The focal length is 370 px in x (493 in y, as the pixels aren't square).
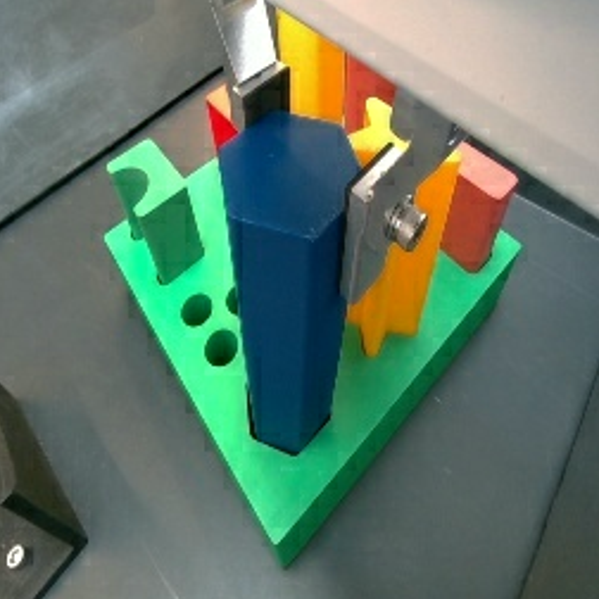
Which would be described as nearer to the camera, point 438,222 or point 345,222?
point 345,222

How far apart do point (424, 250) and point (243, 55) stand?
114 millimetres

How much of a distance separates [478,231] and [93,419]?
293 millimetres

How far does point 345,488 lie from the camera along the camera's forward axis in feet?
0.745

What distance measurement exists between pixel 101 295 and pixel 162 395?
110 mm

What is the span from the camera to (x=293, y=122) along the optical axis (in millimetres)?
149

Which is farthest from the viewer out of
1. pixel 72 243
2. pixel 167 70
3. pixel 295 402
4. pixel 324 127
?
pixel 167 70

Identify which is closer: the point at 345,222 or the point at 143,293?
the point at 345,222

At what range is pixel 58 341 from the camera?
0.315m

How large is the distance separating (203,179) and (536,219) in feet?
1.013

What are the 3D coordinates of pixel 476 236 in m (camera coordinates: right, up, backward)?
(0.115, 0.031, -0.242)

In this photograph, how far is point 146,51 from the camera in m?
0.473

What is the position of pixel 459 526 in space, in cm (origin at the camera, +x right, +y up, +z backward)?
(9.9, -10.5, -22.9)

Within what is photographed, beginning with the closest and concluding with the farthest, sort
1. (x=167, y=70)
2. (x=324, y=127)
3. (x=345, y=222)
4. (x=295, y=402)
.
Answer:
1. (x=345, y=222)
2. (x=324, y=127)
3. (x=295, y=402)
4. (x=167, y=70)

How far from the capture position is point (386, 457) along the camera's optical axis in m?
0.252

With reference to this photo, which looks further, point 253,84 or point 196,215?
point 196,215

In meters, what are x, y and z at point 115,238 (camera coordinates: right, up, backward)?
(-0.149, 0.037, -0.296)

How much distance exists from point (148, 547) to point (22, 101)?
1.300 feet

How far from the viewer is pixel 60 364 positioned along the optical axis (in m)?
0.303

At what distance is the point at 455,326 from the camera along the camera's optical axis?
239 millimetres

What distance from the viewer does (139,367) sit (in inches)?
11.72

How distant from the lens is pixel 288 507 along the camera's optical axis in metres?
0.192

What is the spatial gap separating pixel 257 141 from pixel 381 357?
13.2 cm
